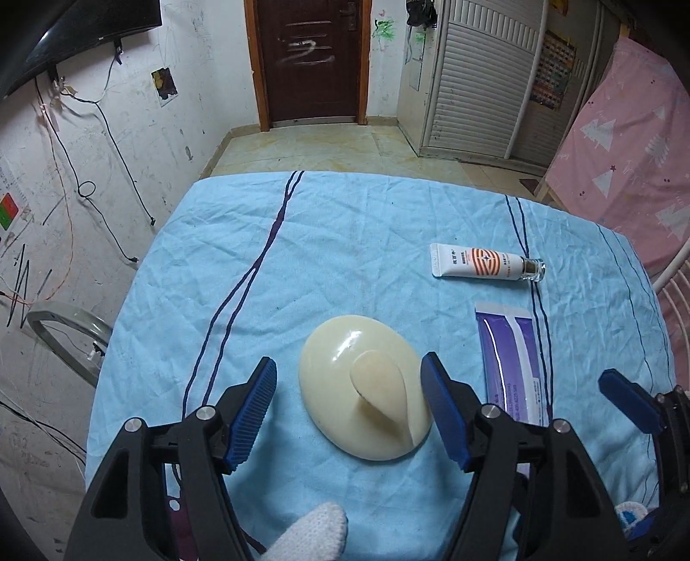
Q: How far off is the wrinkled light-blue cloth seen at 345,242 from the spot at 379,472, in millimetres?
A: 144mm
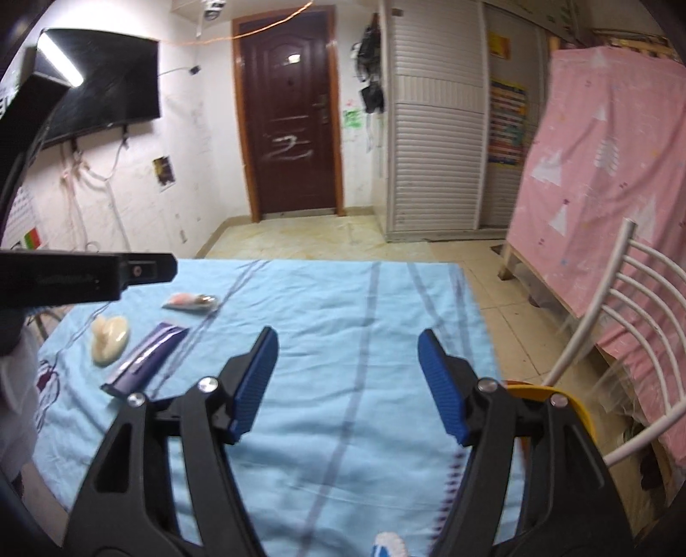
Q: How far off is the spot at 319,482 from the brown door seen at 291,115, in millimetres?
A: 2459mm
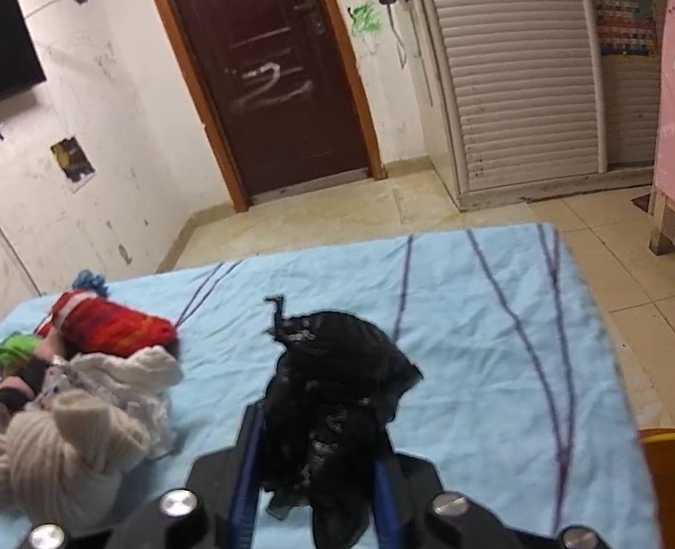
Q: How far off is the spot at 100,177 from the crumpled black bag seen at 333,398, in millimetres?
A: 1990mm
